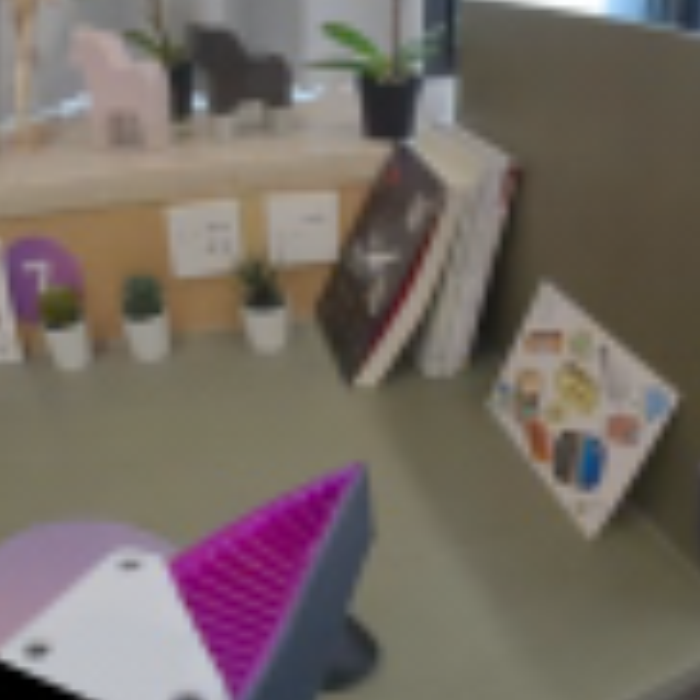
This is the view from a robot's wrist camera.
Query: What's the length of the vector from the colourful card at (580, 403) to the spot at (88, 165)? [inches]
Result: 24.2
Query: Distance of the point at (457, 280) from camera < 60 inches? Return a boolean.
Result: true
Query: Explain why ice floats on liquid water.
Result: Ice floats because water expands as it freezes, making ice less dense than liquid water.
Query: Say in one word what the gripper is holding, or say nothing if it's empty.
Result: Nothing
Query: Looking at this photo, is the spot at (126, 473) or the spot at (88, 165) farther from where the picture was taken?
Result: spot at (88, 165)
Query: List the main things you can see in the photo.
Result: There are small potted plants, leaning books, a card with colourful pictures, pink and dark animal-shaped figures, wall sockets or switches, a purple round sign and part of a gripper with a magenta ribbed finger.
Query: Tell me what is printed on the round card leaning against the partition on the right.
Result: The card leaning there is square rather than round, and it has small colourful pictures on it.
